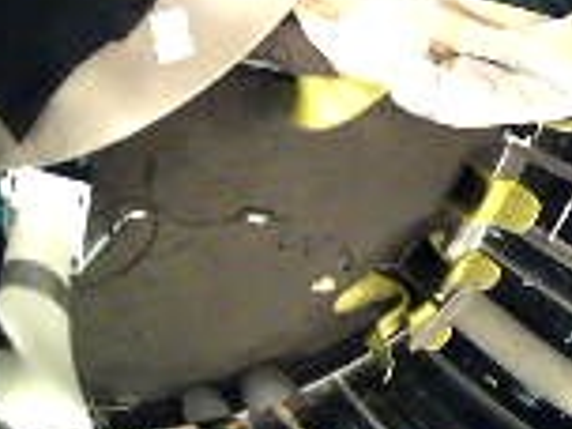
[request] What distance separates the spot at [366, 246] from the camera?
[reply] roughly 2271 mm
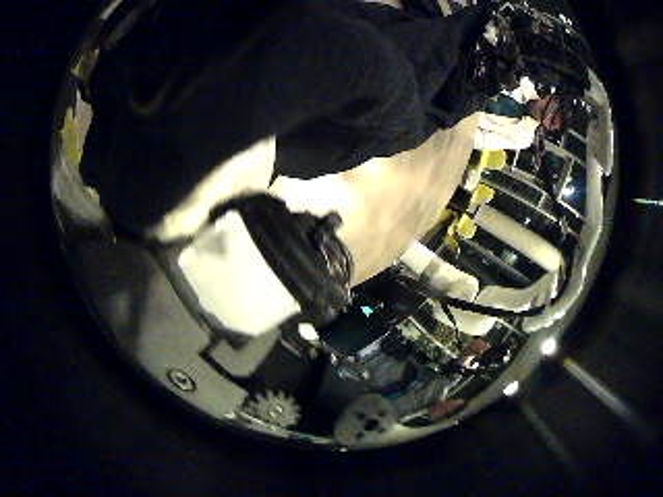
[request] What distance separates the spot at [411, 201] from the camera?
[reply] roughly 297 mm
